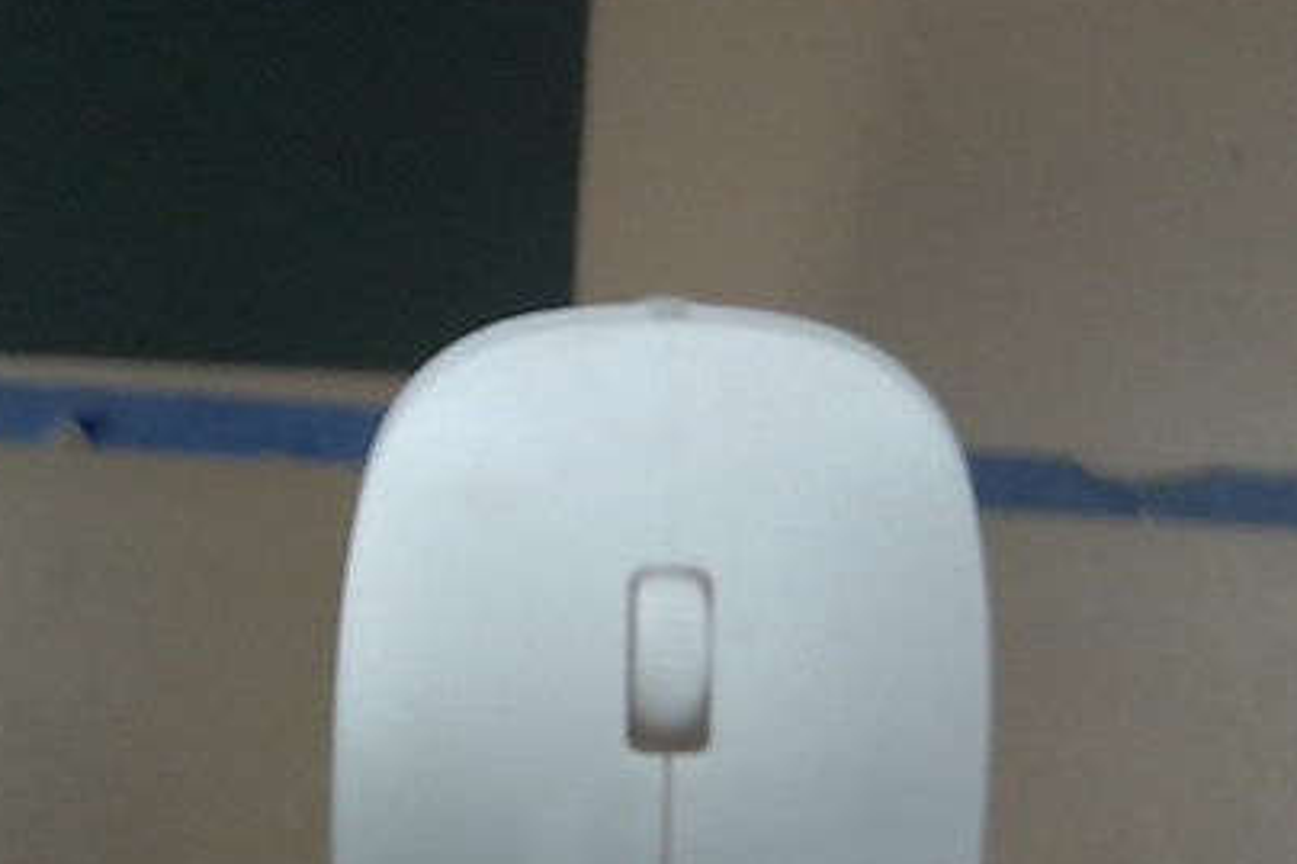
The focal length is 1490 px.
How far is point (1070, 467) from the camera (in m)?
0.247
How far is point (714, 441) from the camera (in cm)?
13.9
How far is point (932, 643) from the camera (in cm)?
14.2
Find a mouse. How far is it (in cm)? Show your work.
Position in the image: (662, 717)
Opposite edges: (335, 756), (987, 756)
Size in pixels = 987 - 335 = 652 px
Physical size ≈ 6.2 cm
Distance from the camera = focal length × physical size / size in pixels = 1490 × 6.2 / 652 = 14.2 cm
